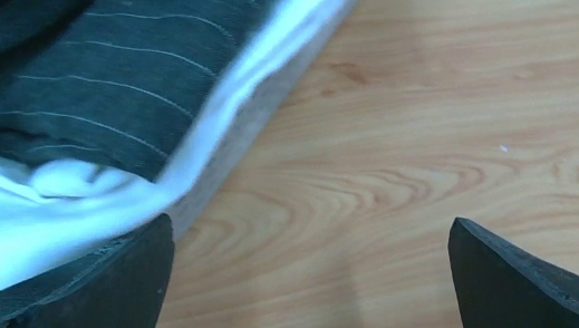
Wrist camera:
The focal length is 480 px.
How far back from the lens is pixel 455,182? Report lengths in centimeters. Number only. 24.3
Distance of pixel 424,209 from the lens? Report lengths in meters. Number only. 0.238
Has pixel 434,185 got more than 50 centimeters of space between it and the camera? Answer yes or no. No.
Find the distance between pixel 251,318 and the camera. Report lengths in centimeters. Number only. 22.0
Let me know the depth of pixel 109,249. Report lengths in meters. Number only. 0.114
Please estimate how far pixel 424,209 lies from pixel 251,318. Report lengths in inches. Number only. 3.9
